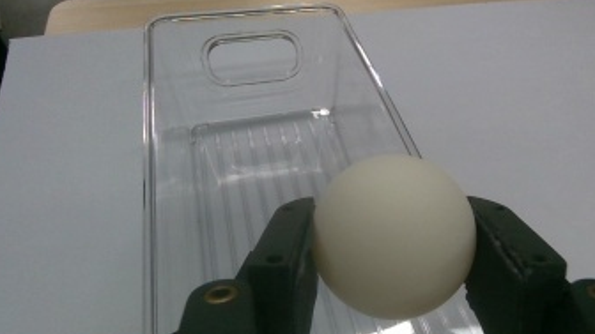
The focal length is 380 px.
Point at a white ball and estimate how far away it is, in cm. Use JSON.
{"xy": [392, 216], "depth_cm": 7.0}
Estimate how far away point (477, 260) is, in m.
0.08
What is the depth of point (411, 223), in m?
0.07
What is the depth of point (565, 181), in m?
0.25
